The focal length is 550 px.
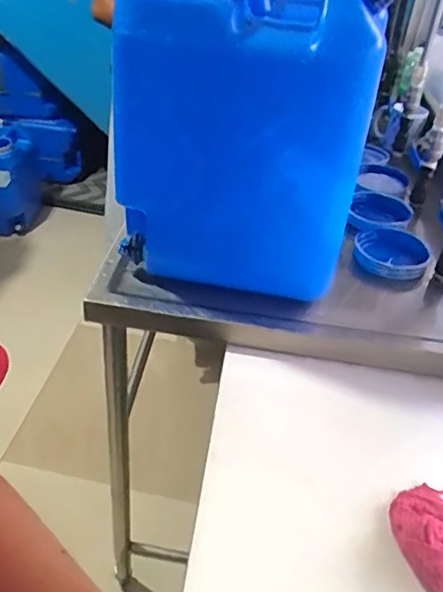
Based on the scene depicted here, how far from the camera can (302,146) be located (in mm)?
711

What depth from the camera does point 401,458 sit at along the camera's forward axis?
0.691 m

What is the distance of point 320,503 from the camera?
63.3 cm

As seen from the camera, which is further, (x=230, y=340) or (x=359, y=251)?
(x=359, y=251)

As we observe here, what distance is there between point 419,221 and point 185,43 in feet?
2.129

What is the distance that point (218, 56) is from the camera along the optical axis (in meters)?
0.668

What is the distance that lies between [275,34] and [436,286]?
0.506 metres

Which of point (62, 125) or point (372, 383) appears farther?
point (62, 125)

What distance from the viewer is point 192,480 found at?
164.4 cm

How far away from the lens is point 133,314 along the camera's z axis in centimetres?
80.9

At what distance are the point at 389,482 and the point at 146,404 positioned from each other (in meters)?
1.259

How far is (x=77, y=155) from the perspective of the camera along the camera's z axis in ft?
9.144

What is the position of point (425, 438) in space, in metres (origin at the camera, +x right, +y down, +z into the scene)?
(0.259, 0.181, 0.723)

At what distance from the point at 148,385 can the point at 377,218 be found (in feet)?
3.636

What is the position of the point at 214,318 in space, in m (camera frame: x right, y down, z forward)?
(-0.010, 0.031, 0.790)

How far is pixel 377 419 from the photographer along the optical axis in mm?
743

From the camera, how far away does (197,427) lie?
1.775 metres

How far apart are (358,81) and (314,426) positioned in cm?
42.1

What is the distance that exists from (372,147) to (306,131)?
66.1 cm

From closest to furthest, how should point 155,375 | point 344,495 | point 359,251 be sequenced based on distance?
1. point 344,495
2. point 359,251
3. point 155,375

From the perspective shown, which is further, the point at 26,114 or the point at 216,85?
the point at 26,114

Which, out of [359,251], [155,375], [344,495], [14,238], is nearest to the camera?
[344,495]

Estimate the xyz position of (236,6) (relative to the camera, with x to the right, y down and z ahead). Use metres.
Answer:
(0.018, -0.350, 0.658)
